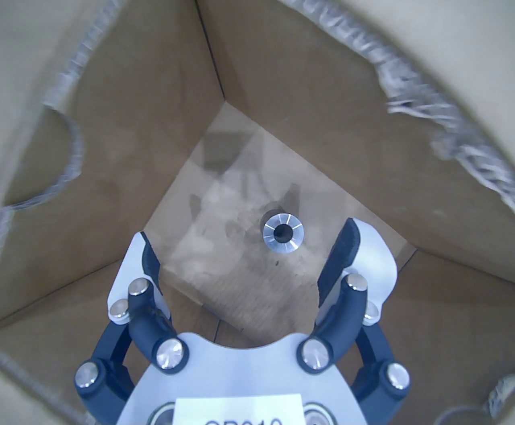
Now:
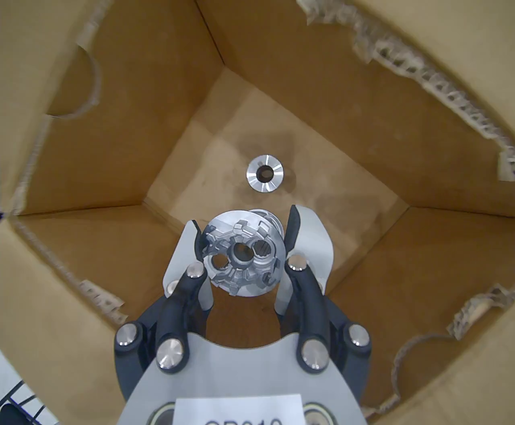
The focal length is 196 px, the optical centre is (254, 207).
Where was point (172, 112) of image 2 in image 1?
[168, 158]
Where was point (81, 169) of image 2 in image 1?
[55, 251]
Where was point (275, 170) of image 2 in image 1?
[295, 229]
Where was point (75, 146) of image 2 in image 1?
[46, 230]
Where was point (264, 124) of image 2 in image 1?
[272, 167]
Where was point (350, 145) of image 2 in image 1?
[369, 197]
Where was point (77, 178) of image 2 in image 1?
[50, 262]
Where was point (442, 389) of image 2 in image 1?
out of view
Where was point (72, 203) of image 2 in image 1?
[44, 288]
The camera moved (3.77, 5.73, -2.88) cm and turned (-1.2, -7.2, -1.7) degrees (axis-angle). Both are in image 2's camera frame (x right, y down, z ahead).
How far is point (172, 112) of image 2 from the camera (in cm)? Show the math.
Same point in image 1: (168, 158)
Lens distortion: small
With the camera's turn undone = (168, 158) rotated by (1.2, 7.2, 1.7) degrees = (197, 154)
Shift in y = 154 − 112 = 42 px
Pixels from centre = 154 − 207 = -53 px
Depth = (focal length × move down − pixels from centre × move ahead) / shift = (196 × 5.73 − (-53) × (-2.88)) / 42 = (1123.08 − 152.64) / 42 = 970.44 / 42 = 23.1 cm
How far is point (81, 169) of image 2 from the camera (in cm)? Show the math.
Same point in image 1: (55, 251)
Lens distortion: too large to triangulate
Estimated depth ≈ 17.0 cm
